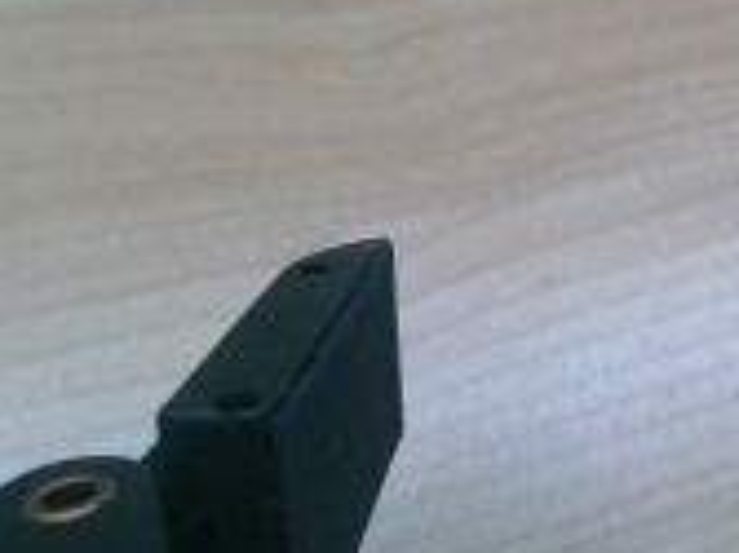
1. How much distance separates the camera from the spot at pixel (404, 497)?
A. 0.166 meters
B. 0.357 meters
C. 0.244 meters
A
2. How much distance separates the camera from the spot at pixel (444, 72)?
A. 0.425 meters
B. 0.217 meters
B
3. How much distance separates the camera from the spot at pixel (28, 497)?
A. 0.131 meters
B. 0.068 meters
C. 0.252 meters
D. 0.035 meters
B
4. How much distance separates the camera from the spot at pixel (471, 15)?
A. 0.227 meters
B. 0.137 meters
A
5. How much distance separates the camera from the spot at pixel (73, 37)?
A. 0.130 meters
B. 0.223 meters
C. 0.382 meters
B
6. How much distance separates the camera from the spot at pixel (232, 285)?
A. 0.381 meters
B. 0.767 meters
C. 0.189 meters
C
